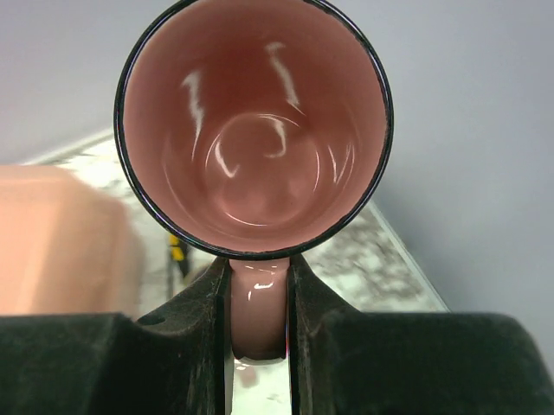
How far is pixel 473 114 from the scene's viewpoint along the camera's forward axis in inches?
12.87

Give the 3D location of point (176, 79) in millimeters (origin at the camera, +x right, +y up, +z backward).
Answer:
(-36, 45, -116)

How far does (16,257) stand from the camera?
25.3cm

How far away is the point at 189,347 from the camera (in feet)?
0.209

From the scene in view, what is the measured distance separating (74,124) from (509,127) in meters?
0.561

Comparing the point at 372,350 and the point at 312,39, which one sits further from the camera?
the point at 312,39

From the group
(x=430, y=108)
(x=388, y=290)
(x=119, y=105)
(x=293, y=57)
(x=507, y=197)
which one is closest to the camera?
(x=119, y=105)

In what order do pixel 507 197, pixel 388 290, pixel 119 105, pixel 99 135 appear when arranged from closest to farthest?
pixel 119 105, pixel 507 197, pixel 388 290, pixel 99 135

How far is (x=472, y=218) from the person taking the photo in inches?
15.18

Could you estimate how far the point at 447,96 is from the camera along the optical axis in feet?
1.130

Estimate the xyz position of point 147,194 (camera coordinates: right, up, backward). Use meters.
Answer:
(-0.041, 0.005, -0.104)

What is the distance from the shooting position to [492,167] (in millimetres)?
333

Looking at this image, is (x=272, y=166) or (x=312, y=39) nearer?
(x=312, y=39)

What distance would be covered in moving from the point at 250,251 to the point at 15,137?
0.539 m

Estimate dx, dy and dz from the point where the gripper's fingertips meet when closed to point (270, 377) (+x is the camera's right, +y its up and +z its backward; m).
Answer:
(-0.006, -0.189, -0.271)

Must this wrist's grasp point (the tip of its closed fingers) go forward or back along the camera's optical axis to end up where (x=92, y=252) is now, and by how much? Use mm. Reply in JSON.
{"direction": "forward", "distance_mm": 178}

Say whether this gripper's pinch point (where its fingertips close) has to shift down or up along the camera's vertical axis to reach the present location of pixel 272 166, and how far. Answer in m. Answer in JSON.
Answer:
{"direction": "up", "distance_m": 0.038}

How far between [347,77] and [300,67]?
19mm

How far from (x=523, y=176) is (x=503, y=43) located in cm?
11.9

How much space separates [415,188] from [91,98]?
47.6cm

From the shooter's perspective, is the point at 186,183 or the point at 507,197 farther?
the point at 507,197

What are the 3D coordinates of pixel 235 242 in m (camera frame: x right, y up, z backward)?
(-0.015, -0.011, -0.114)

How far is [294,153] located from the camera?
0.146m

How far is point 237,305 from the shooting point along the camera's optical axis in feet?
0.377

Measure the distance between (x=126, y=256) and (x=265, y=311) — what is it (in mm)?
321

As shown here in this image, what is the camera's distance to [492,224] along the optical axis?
363 millimetres

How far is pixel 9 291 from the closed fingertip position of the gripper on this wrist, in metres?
0.216
